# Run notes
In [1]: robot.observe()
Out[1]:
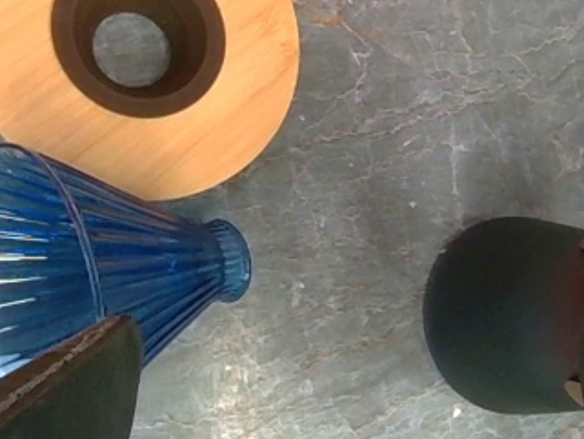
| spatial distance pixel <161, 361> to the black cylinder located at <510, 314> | 13.7 cm |
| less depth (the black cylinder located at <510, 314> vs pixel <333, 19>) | the black cylinder located at <510, 314> |
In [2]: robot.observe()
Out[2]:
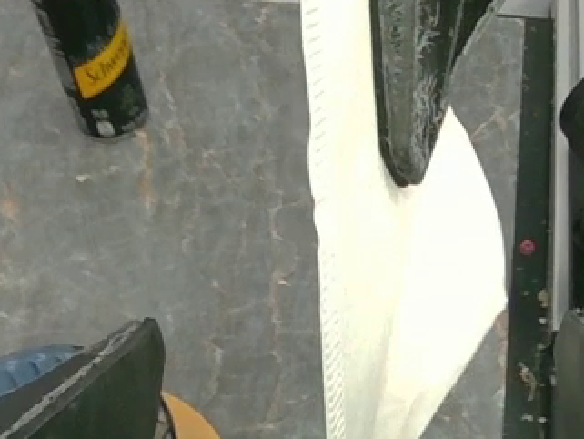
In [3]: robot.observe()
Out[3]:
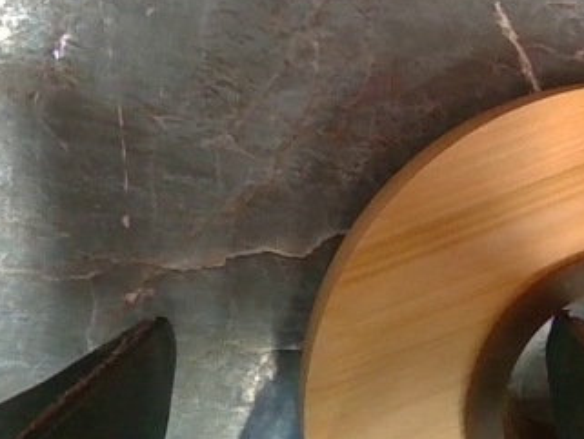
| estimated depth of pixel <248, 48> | 14.1 cm |
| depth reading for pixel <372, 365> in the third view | 13.5 cm |
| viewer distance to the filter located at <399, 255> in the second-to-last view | 15.7 cm |
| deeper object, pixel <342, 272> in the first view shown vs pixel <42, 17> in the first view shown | pixel <342, 272> in the first view shown |
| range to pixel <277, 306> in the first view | 32.6 cm |
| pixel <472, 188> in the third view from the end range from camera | 36.1 cm |
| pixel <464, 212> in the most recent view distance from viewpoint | 13.0 cm |
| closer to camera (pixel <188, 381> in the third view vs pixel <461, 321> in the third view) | pixel <461, 321> in the third view |
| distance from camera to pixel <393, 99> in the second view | 14.8 cm |
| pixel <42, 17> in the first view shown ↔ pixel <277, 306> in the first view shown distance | 14.0 cm |
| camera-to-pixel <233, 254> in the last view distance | 15.2 cm |
